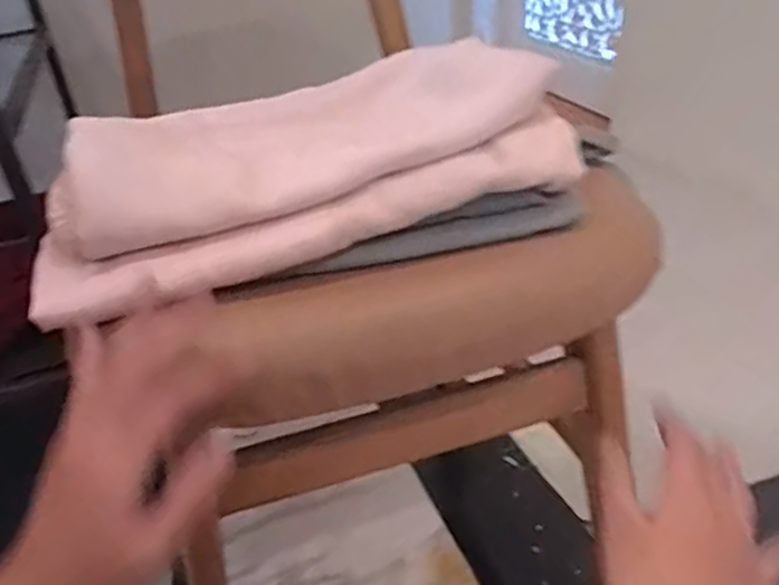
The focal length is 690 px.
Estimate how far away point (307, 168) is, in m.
0.436
